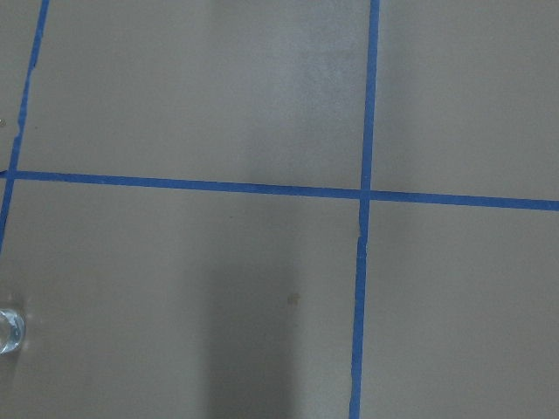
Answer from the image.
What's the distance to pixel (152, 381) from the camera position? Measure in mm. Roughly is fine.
413mm

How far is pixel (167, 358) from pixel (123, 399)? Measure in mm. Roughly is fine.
61mm

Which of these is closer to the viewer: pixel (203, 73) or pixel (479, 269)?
Pixel (479, 269)

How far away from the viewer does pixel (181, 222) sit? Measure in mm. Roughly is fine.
437mm

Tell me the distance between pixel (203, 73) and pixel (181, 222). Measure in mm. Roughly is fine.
172mm

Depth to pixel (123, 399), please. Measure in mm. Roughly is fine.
412mm

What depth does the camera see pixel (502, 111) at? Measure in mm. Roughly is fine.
423mm

